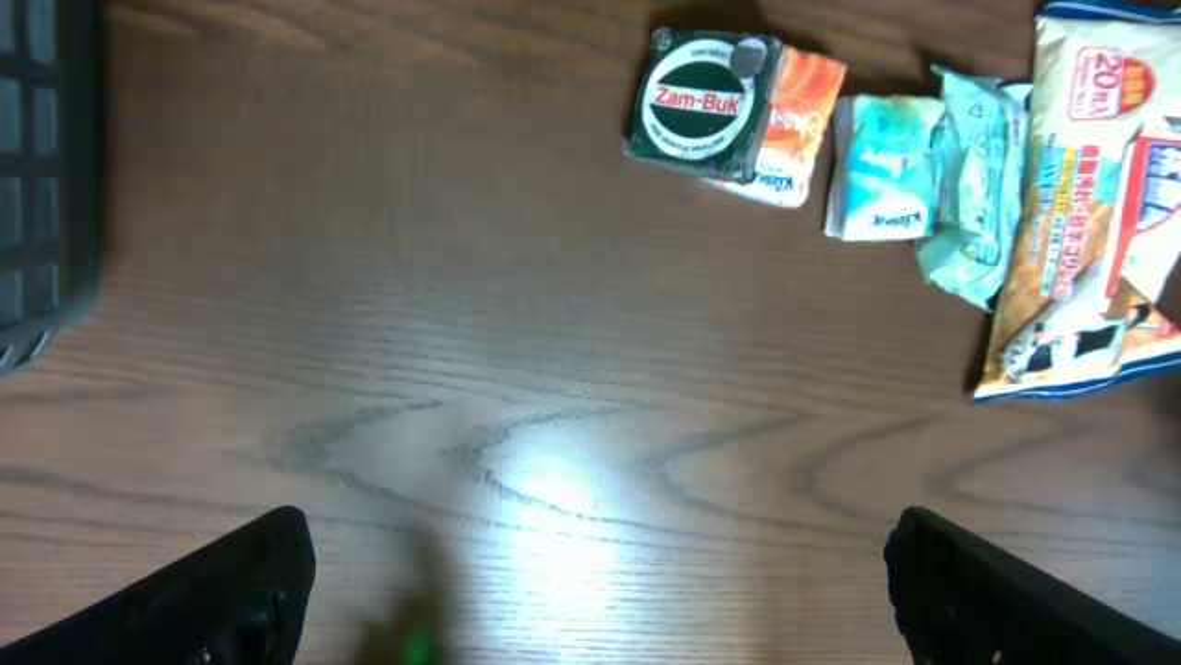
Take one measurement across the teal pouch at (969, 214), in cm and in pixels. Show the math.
Real size: about 11.1 cm
Edge pixels: (961, 295), (984, 78)
Size in pixels = sqrt((984 - 961)^2 + (295 - 78)^2) = 218 px
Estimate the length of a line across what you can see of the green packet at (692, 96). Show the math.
Real size: about 6.3 cm
Edge pixels: (642, 84), (767, 114)
Size in pixels = sqrt((767 - 642)^2 + (114 - 84)^2) = 129 px
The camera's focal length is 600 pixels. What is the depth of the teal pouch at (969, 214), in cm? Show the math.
Distance from the camera = focal length * real size / size in pixels = 600 * 11.1 / 218 = 30.6 cm
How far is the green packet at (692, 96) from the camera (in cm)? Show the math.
Distance from the camera = focal length * real size / size in pixels = 600 * 6.3 / 129 = 29.3 cm
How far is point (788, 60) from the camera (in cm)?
29.2
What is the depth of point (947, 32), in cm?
32.2
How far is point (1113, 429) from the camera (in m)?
0.391
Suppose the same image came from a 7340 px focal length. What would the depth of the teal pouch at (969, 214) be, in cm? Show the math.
Distance from the camera = focal length * real size / size in pixels = 7340 * 11.1 / 218 = 373.7 cm
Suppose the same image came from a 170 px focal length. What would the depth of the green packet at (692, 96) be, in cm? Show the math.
Distance from the camera = focal length * real size / size in pixels = 170 * 6.3 / 129 = 8.3 cm
